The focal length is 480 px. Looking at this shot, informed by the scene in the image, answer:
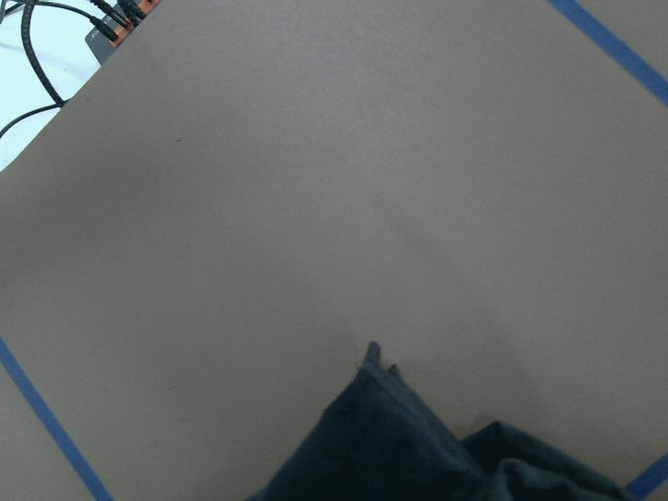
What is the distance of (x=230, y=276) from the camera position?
29.5cm

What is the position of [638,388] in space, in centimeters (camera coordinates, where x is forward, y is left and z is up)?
(25.0, -15.7, -7.3)

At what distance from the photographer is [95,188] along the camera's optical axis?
317mm

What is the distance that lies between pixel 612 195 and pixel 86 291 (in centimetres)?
32.0

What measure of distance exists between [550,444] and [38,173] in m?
0.36

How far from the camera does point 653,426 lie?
0.25m

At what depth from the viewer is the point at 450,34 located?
0.934ft

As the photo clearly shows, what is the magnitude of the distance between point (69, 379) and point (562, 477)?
29.6 cm

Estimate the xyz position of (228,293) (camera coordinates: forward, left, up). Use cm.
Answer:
(29.5, 6.5, -2.7)

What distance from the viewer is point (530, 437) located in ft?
0.84

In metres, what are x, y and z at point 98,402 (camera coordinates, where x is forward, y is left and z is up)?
(0.303, 0.149, -0.097)

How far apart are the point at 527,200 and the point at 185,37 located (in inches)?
9.39

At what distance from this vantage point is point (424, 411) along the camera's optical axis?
26.6 cm

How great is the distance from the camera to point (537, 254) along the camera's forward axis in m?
0.26

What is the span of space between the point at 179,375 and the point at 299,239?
11.1 cm

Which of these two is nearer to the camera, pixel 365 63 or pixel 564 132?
pixel 564 132

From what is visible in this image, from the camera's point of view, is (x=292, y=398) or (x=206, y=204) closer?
(x=292, y=398)

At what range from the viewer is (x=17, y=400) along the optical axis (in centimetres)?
31.4

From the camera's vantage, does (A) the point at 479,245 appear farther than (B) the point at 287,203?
No

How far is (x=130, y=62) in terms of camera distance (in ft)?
1.05
